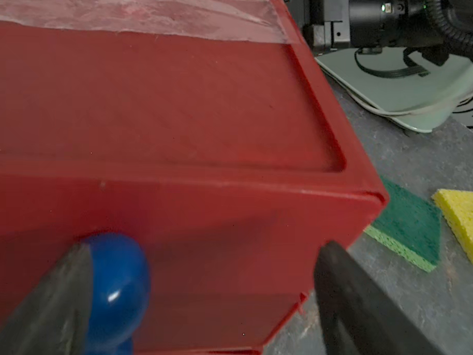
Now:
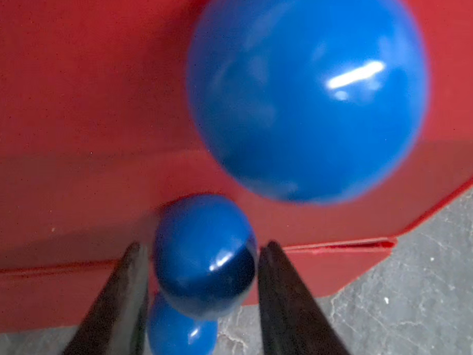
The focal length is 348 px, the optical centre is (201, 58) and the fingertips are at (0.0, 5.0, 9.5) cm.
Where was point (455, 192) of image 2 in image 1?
[285, 318]
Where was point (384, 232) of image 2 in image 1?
[250, 343]
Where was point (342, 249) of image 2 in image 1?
[217, 354]
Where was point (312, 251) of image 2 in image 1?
out of view
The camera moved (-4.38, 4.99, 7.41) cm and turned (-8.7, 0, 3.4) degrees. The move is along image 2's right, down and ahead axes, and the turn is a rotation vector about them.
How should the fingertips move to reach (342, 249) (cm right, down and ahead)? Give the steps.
Same point in image 1: (217, 354)
Lens distortion: small
Corrected for the turn = (217, 354) rotated by (8.7, 0, -3.4) degrees = (230, 272)
Disparity in x = 230 - 342 = -112 px
Pixels from centre = 230 - 201 = 29 px
Depth = (focal length · move right - pixels from centre · move ahead) / disparity = (348 · (-4.38) - 29 · 7.41) / (-112) = (-1524.24 - 214.89) / (-112) = -1739.13 / (-112) = 15.5 cm
Right of the camera ≈ 6.3 cm
Down from the camera ≈ 8.0 cm
From the fingertips = (right, down, depth) - fingertips = (6.3, 8.0, 15.5) - (0.0, 5.0, 9.5) = (6.3, 3.0, 6.0) cm
Between the fingers? no
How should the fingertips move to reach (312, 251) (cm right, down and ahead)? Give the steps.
Same point in image 1: out of view, so can't triangulate
Estimated depth ≈ 14.3 cm
Right of the camera ≈ 4.6 cm
Down from the camera ≈ 7.4 cm
From the fingertips = (right, down, depth) - fingertips = (4.6, 7.4, 14.3) - (0.0, 5.0, 9.5) = (4.6, 2.4, 4.8) cm
Between the fingers? no
